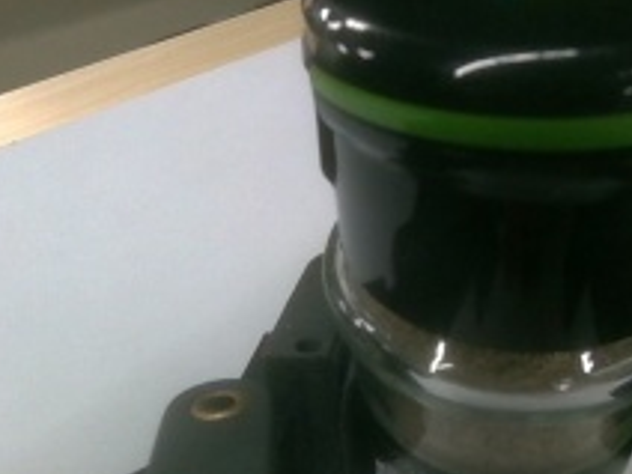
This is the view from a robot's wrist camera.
From the viewpoint of this photo, the spice jar at pixel [499, 347] is 2.4 inches away.
Seen from the camera, the surface at [111, 448] lies at a depth of 6.1 inches.
Looking at the surface at [165, 213] and the surface at [344, 269], what sits nearer the lens is the surface at [344, 269].
Comparing how far the surface at [207, 126] and the surface at [344, 40] are from the camera, the nearer is the surface at [344, 40].
